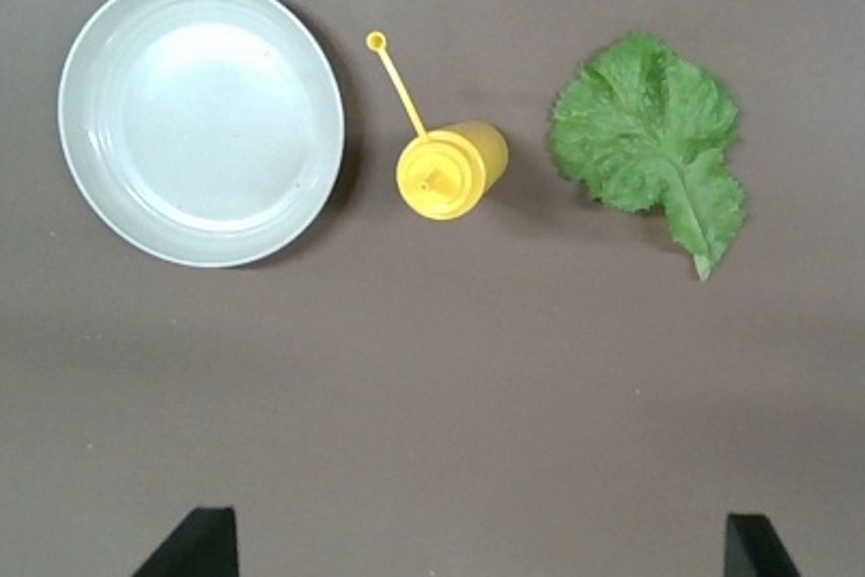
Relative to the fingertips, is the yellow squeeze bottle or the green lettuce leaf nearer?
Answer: It's the yellow squeeze bottle that's closer.
